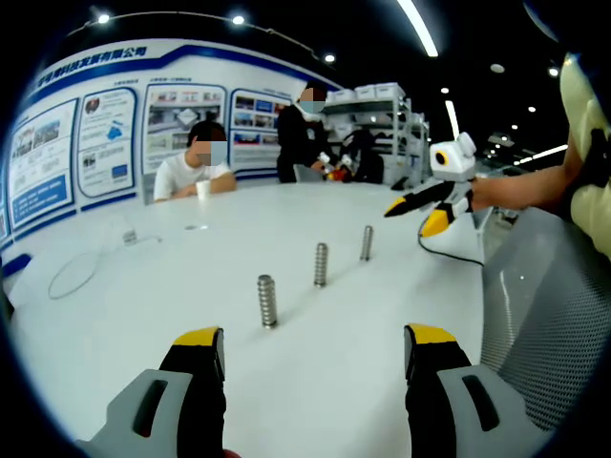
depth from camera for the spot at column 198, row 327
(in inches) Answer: 6.8
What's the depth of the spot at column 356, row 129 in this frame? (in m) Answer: 2.513
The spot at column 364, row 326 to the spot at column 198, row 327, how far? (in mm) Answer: 175
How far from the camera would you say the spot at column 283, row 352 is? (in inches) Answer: 6.2
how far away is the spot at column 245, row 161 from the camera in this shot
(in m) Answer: 2.244
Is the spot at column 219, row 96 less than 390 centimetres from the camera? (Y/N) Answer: Y
